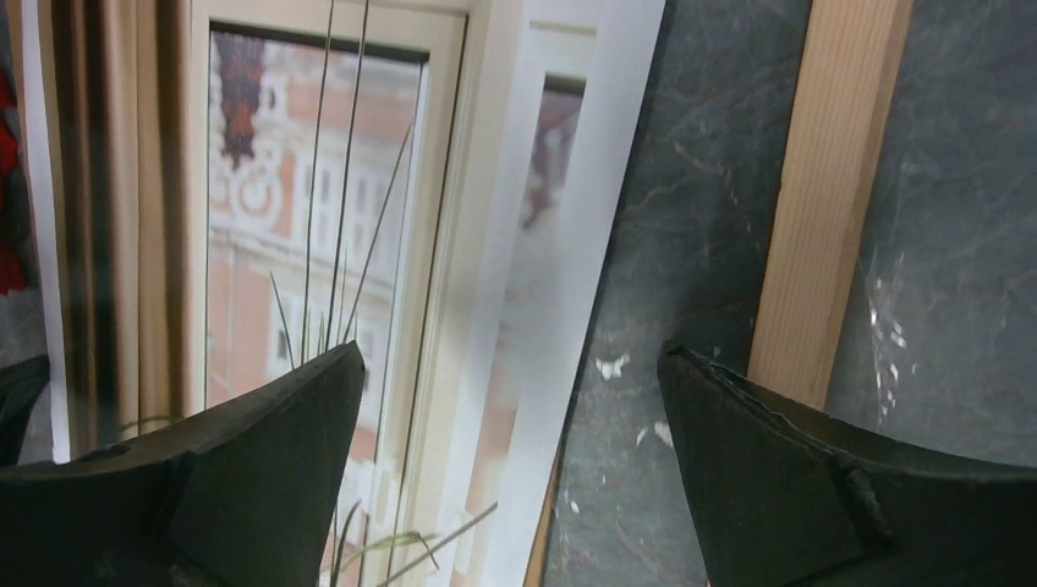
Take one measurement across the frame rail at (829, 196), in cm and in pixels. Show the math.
Real size ≈ 2.1 cm
Edge pixels: (780, 186), (867, 205)
Size in the image = √((867 - 780)² + (205 - 186)²) = 89 px
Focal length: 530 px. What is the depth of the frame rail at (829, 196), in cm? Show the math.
Distance from the camera = focal length × real size / size in the image = 530 × 2.1 / 89 = 12.5 cm
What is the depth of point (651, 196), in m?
0.147
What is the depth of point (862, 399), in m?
0.134
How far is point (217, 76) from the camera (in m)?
0.205
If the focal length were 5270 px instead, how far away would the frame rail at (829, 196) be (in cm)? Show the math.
Distance from the camera = focal length × real size / size in the image = 5270 × 2.1 / 89 = 124.3 cm
